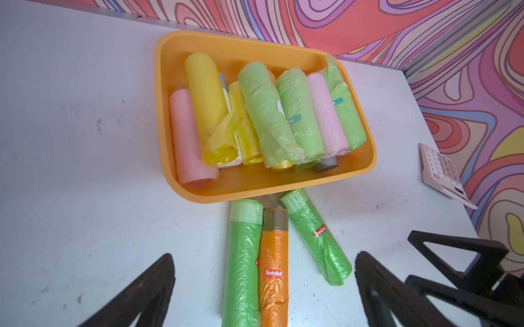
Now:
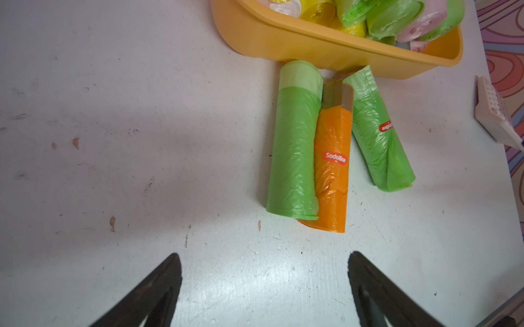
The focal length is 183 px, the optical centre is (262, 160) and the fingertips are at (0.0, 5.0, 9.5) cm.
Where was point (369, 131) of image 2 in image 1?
[308, 235]
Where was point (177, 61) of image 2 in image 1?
[153, 215]
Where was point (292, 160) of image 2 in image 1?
[236, 285]
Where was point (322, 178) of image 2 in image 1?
[263, 293]
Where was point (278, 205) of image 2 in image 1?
[227, 325]
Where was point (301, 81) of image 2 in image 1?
[242, 216]
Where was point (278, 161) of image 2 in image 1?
[228, 283]
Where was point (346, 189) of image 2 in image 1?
[287, 297]
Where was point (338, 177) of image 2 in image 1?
[277, 290]
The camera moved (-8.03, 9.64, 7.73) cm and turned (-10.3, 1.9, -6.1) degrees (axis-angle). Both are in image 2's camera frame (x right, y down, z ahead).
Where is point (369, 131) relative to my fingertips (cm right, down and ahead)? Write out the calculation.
Match in image 1: (308, 235)
Lens distortion: small
Corrected for the turn = (308, 235) rotated by (10.3, -1.9, 6.1) degrees = (293, 202)
Parallax in x = 293 - 369 = -76 px
Pixels from centre = 293 - 262 = 31 px
Depth = (focal length · move right - pixels from centre · move ahead) / parallax = (183 · (-8.03) - 31 · 7.73) / (-76) = (-1469.49 - 239.63) / (-76) = -1709.12 / (-76) = 22.5 cm
Right of the camera ≈ 13.1 cm
Down from the camera ≈ -3.3 cm
Offset = (right, down, depth) - fingertips = (13.1, -3.3, 22.5) - (0.0, 5.0, 9.5) = (13.1, -8.3, 13.0) cm
If I closed now, would that point be between the fingertips? no
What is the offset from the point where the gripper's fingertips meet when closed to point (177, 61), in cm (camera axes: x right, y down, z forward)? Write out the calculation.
Match in image 1: (153, 215)
Lens distortion: small, but non-square pixels can throw off triangulation
Depth by eye ≈ 17.4 cm
Right of the camera ≈ -8.1 cm
Down from the camera ≈ -8.8 cm
Offset = (right, down, depth) - fingertips = (-8.1, -8.8, 17.4) - (0.0, 5.0, 9.5) = (-8.1, -13.8, 7.9) cm
If I closed now, would that point be between the fingertips? no
